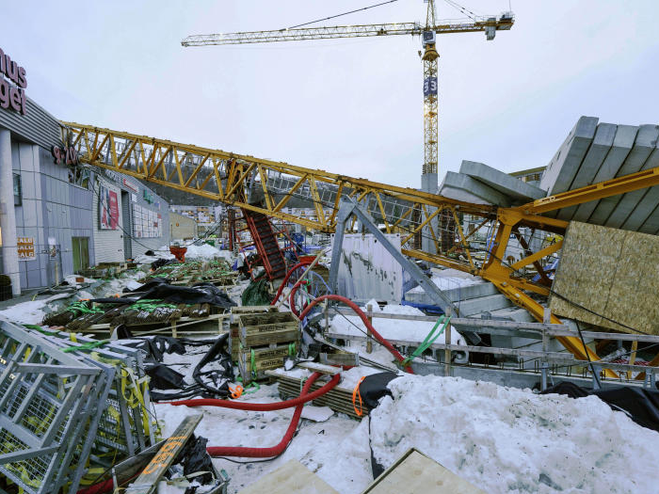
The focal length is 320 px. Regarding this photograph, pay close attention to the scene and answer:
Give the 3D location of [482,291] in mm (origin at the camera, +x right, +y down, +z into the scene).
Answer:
(4733, 1350, 9316)

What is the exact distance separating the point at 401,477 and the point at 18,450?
376 centimetres

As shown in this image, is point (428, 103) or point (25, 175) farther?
point (428, 103)

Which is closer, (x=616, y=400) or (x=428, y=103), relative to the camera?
(x=616, y=400)

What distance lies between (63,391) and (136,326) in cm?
566

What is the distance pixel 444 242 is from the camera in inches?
809

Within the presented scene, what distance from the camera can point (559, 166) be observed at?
579 cm

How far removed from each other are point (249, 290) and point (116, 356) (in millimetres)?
7884

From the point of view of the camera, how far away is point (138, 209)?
2699 cm

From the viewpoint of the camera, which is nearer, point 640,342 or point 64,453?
point 64,453

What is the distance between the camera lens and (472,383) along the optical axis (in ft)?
12.9

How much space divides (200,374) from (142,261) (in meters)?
19.0

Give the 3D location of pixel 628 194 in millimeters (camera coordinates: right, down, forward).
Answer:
(5571, -978, 5444)

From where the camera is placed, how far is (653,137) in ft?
16.1

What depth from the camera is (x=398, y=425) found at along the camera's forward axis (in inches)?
133

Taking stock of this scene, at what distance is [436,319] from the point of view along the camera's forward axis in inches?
233

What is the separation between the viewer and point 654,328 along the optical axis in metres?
5.35

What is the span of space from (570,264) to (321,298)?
5.03 m

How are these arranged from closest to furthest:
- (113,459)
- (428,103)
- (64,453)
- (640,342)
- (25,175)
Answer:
(64,453) → (113,459) → (640,342) → (25,175) → (428,103)

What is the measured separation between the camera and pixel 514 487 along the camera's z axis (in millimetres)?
2570

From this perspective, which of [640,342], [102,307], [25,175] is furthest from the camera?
[25,175]

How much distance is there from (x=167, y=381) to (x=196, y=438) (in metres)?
2.54

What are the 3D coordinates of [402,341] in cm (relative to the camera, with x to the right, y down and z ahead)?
(145, 181, 599)
